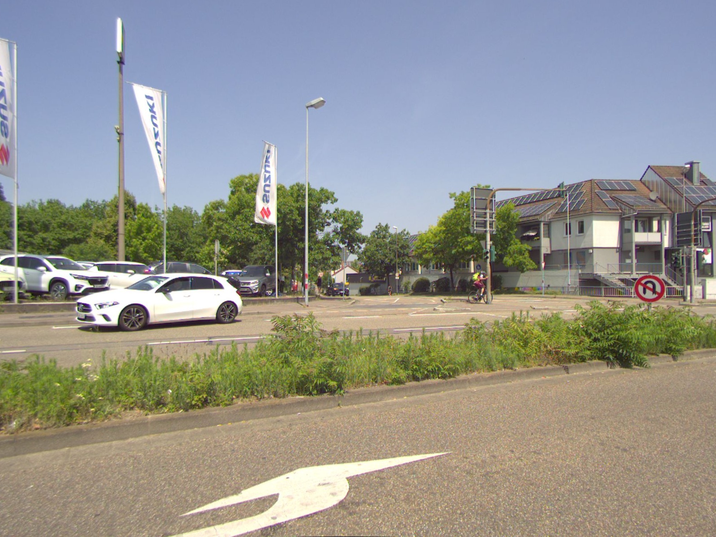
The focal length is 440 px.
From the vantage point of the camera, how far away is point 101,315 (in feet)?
35.8

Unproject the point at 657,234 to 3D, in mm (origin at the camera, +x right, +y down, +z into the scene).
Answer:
(28726, -3141, 43024)

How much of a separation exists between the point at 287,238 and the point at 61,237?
50.0 meters

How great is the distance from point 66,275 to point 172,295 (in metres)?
6.30

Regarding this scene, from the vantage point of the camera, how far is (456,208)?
48017mm

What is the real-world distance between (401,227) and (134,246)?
44188 mm

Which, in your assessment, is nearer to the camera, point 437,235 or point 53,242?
point 437,235

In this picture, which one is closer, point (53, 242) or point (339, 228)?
point (339, 228)

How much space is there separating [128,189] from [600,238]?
6008cm

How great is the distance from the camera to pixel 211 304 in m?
12.5

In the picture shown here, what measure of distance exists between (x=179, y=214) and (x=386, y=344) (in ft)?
260

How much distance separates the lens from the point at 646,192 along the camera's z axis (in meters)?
45.8

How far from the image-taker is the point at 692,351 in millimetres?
9027

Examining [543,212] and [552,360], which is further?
[543,212]

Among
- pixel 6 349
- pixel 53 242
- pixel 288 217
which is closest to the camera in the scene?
pixel 6 349

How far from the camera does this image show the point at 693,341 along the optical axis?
940 centimetres

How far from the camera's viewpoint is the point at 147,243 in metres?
39.4

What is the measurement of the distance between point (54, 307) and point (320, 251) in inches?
694

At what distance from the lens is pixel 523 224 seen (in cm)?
5052

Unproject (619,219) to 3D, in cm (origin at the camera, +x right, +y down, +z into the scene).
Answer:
(2555, -456, 4385)

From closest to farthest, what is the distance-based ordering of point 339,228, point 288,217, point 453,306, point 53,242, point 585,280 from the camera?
point 453,306, point 288,217, point 339,228, point 585,280, point 53,242

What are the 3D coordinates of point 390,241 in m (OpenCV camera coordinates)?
(5.16, -4.08, 70.98)

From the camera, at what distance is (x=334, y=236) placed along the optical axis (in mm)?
30994
